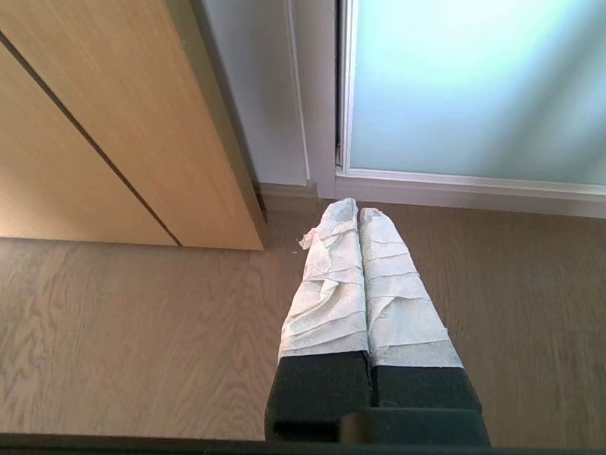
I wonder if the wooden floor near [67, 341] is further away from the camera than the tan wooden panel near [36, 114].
Yes
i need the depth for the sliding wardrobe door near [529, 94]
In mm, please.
~527 mm
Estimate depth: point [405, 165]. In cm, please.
~71.1 cm
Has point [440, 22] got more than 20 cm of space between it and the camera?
Yes
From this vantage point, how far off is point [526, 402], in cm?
~61.5 cm
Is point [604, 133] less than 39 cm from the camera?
No
